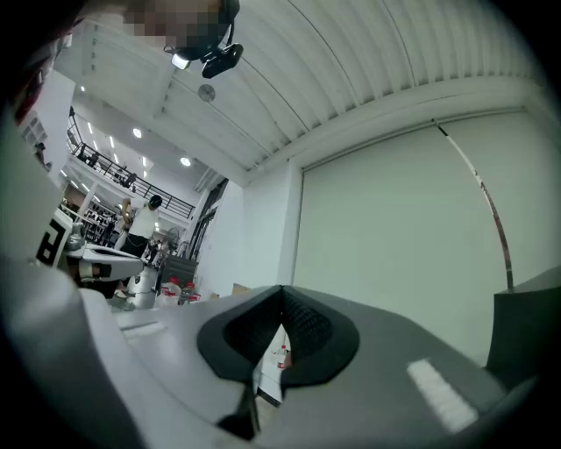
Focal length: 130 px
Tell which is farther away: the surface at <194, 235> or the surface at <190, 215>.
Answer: The surface at <190, 215>.
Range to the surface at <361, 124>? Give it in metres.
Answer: 1.08 m.
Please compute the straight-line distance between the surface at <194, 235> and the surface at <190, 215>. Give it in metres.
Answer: 1.70 m.
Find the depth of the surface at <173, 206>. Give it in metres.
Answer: 5.65 m.
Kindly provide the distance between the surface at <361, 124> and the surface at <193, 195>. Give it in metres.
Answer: 7.88 m.
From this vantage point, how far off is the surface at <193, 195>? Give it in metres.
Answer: 6.44 m.
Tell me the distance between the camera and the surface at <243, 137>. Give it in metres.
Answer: 1.69 m.
